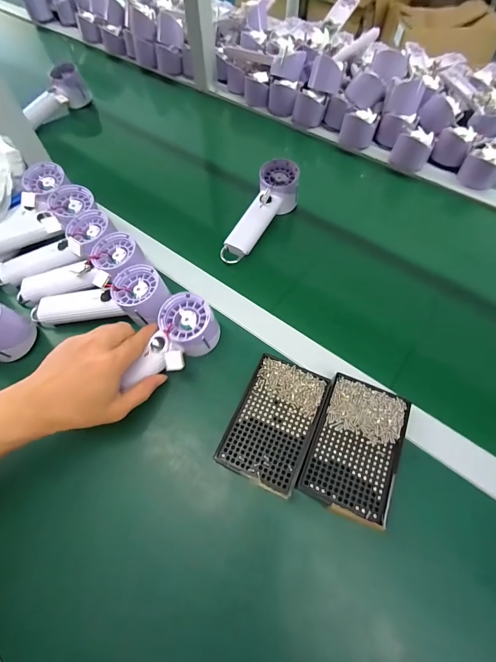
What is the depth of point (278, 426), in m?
0.351
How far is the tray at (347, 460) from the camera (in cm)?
34.3
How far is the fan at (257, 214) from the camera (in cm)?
51.7
